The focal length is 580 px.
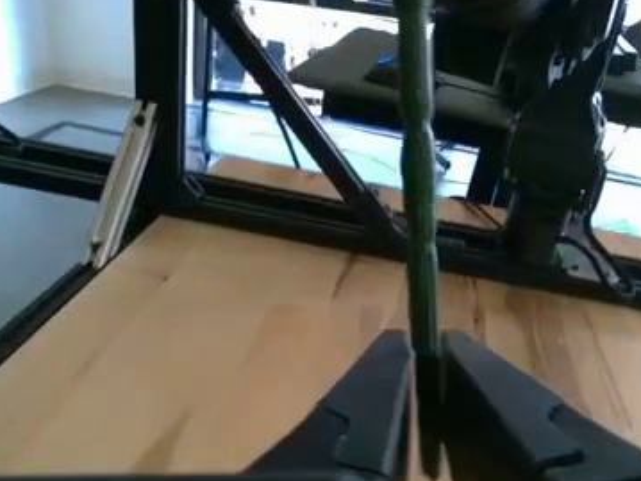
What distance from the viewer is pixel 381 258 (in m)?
0.557

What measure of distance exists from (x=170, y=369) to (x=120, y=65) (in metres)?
3.536

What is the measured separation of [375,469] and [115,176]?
0.496m

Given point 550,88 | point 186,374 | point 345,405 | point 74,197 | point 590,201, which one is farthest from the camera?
point 74,197

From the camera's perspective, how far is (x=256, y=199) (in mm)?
608

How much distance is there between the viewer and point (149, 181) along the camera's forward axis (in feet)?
1.848

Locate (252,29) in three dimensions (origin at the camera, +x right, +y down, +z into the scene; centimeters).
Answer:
(-5.6, -17.9, 50.5)

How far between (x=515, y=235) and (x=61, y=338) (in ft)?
1.278

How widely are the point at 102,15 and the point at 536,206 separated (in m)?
3.476

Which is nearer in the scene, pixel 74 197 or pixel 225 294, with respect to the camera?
pixel 225 294

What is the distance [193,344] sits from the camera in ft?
1.360

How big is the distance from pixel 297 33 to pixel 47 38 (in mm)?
1552

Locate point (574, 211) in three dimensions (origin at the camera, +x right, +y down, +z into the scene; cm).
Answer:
(23.4, -2.6, 51.5)

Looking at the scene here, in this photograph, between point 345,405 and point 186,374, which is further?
point 186,374

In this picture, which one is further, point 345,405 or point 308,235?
point 308,235

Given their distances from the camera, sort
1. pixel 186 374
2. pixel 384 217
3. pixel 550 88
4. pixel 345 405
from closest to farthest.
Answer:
pixel 345 405
pixel 186 374
pixel 550 88
pixel 384 217

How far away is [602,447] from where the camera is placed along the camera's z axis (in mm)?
60

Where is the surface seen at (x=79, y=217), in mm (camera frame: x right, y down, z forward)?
(-234, -22, 593)

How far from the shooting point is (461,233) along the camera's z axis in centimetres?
58.3

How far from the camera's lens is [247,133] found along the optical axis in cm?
319.2

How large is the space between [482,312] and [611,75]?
1.764ft

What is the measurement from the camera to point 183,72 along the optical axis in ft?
1.720

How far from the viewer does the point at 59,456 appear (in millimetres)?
320
